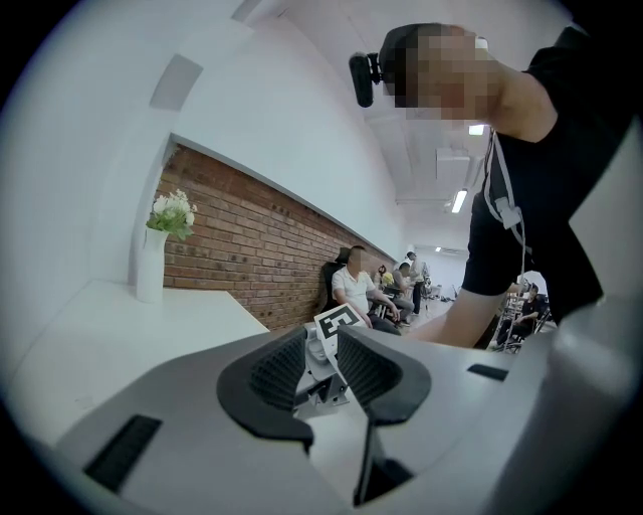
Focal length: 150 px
Distance of the surface at x=419, y=211 from the lens?
A. 1.93 m B. 0.88 m C. 4.23 m D. 9.26 m
Answer: C. 4.23 m
Quick one: depth of the surface at x=210, y=260?
A. 0.35 m B. 1.57 m C. 0.74 m
Answer: C. 0.74 m
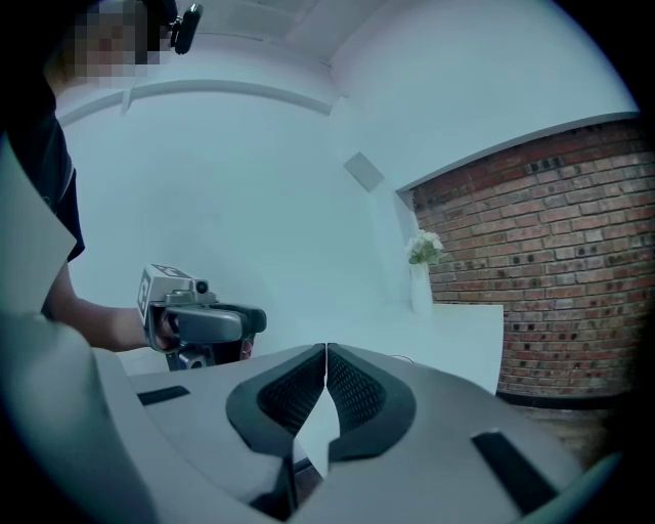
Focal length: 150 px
Distance of the surface at x=322, y=163 from the lens?
A. 1.68 m B. 2.55 m C. 1.11 m D. 0.73 m
Answer: D. 0.73 m
Quick one: depth of the surface at x=346, y=293?
A. 1.21 m B. 0.72 m
Answer: B. 0.72 m
